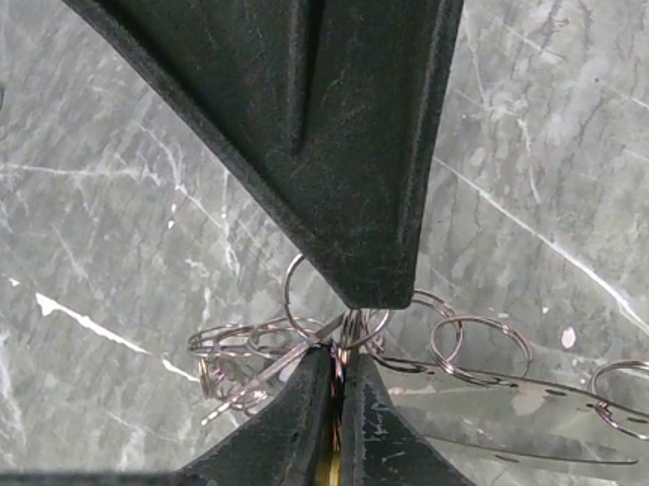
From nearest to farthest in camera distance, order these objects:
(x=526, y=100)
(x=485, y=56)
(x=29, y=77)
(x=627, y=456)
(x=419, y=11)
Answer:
(x=419, y=11) < (x=627, y=456) < (x=526, y=100) < (x=485, y=56) < (x=29, y=77)

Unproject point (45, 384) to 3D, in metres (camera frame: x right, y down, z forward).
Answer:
(-0.154, 0.079, 0.367)

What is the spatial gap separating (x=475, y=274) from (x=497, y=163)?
56 mm

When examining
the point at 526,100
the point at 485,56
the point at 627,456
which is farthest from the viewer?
the point at 485,56

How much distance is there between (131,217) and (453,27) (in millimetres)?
320

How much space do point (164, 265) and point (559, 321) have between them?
0.21m

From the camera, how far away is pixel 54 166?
1.460ft

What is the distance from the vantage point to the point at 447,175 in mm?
311

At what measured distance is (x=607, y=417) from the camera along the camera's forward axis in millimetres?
235

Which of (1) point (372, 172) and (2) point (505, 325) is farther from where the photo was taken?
(2) point (505, 325)

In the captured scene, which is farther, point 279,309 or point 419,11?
point 279,309

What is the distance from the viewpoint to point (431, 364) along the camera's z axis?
0.27 metres

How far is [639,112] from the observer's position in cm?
28.2

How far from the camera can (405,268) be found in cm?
12.0

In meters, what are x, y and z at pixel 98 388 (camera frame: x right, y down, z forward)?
(-0.119, 0.078, 0.349)

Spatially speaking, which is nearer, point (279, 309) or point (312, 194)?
point (312, 194)

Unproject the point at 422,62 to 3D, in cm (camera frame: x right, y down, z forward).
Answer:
(1.6, -2.9, 10.6)

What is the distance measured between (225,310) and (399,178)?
0.23 metres

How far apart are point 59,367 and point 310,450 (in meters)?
0.32

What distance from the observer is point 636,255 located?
0.26 m

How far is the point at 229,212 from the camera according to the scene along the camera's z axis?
361 mm

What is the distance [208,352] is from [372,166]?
229mm

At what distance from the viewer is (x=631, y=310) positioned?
24.7cm
